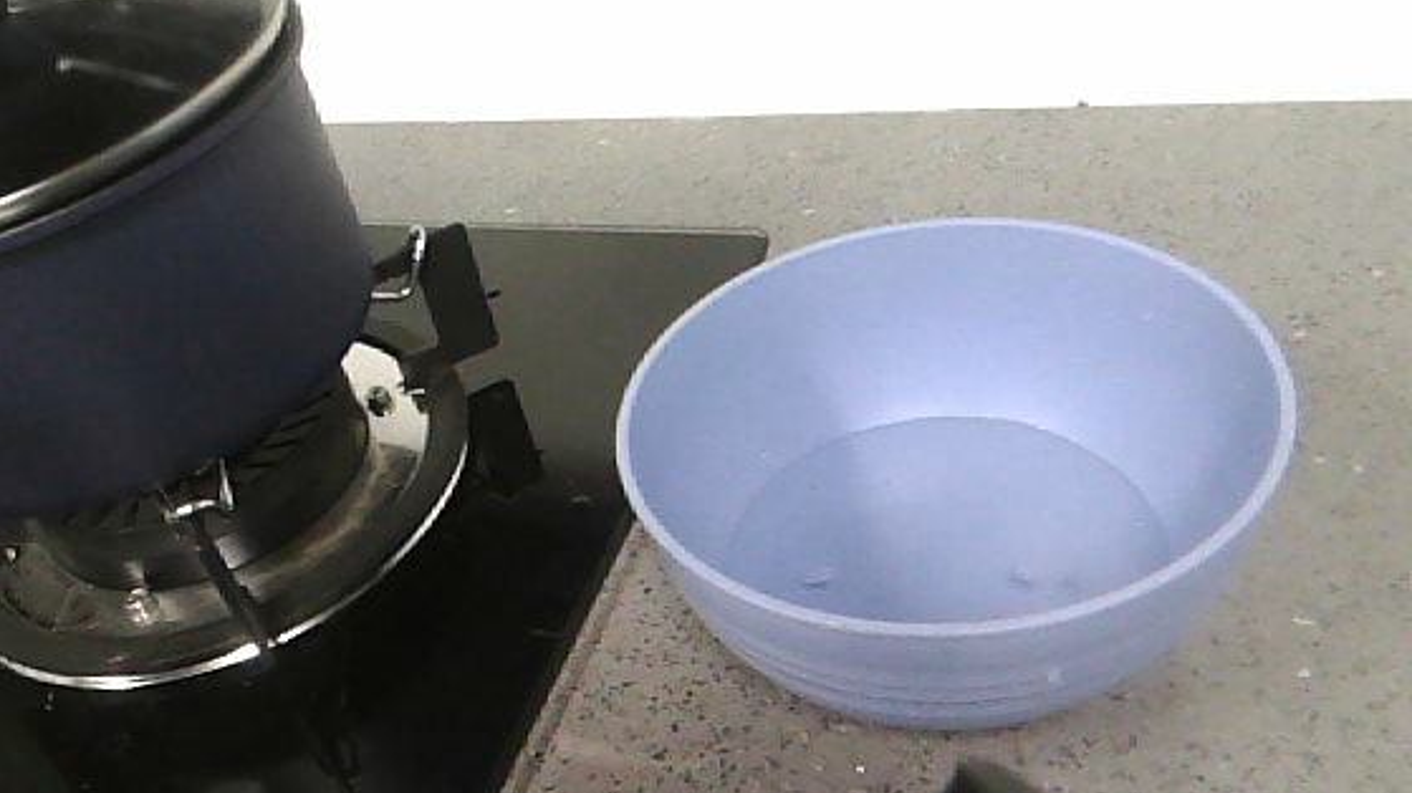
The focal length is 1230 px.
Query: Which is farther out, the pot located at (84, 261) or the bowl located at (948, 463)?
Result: The bowl
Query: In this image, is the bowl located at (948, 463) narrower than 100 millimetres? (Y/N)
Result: N
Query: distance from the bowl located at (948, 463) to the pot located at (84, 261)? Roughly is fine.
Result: 23 centimetres
